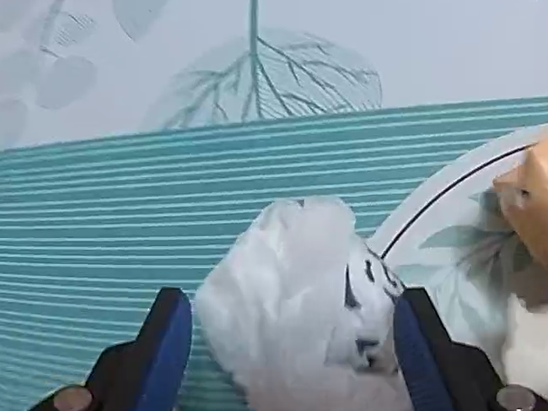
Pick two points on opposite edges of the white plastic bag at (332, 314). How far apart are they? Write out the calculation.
Real size ≈ 5.0 cm
Endpoints: (236, 380), (392, 274)
Apparent size = √((392 − 236)² + (380 − 274)²) = 189 px
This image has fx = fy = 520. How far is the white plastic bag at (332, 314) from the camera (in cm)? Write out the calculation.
Depth = focal length × real size / apparent size = 520 × 5.0 / 189 = 13.8 cm
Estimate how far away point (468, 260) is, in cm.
16.6
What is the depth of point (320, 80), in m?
0.206
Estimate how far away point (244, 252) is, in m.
0.137
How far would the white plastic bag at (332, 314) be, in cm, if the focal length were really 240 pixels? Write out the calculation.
Depth = focal length × real size / apparent size = 240 × 5.0 / 189 = 6.3 cm
